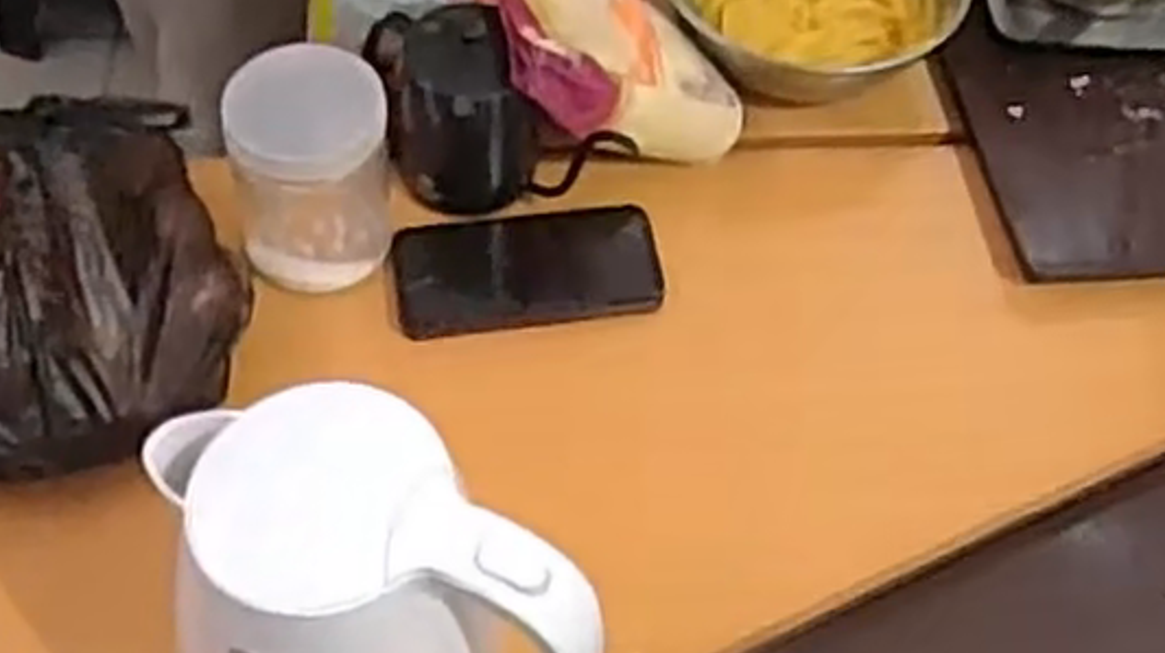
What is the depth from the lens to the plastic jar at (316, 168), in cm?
89.7
